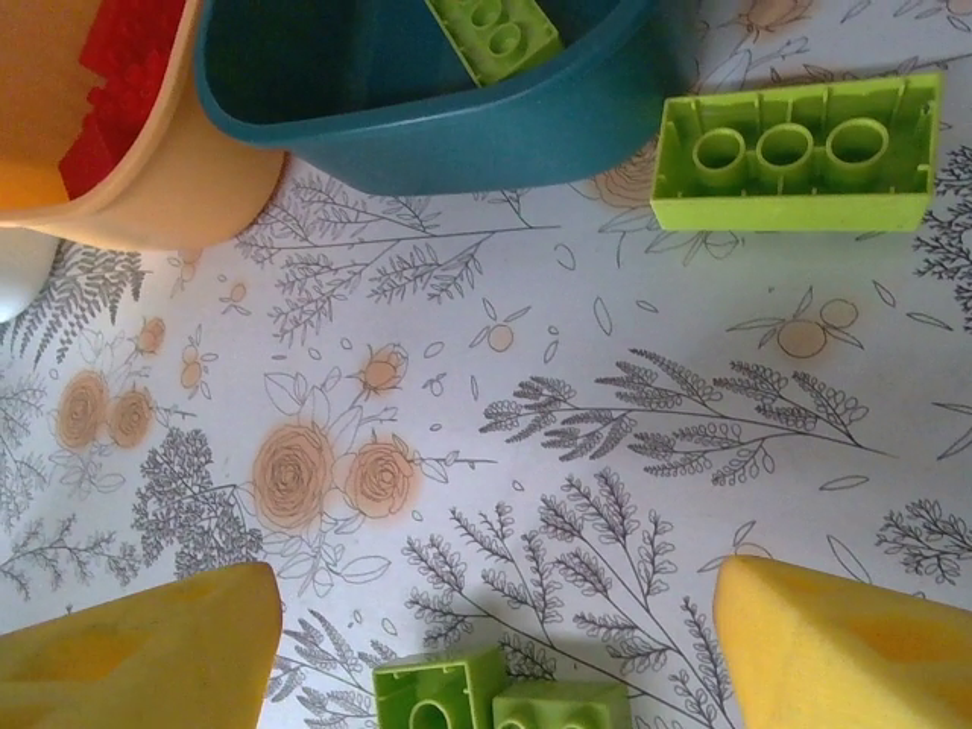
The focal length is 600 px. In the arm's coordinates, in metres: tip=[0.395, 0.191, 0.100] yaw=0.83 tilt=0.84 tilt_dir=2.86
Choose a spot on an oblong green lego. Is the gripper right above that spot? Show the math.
Oblong green lego: at (793, 154)
Going straight down, the gripper lands at: (628, 566)
Offset right in the image ≈ 0.058 m
Offset up in the image ≈ 0.103 m
Image right, in the arm's axes = (cos(yaw), sin(yaw)) = (cos(0.83), sin(0.83)) = (0.675, 0.738)
Image up, in the arm's axes = (-sin(yaw), cos(yaw)) = (-0.738, 0.675)
Move = offset right × image right + offset up × image up = 0.058 × (0.675, 0.738) + 0.103 × (-0.738, 0.675) = (-0.037, 0.112) m
New position = tip + move = (0.395, 0.191) + (-0.037, 0.112) = (0.358, 0.303) m
Length of the move = √((-0.037)² + 0.112²) = 0.118 m
Lined up (within 0.02 m)? 0.118 ≥ 0.02, so no
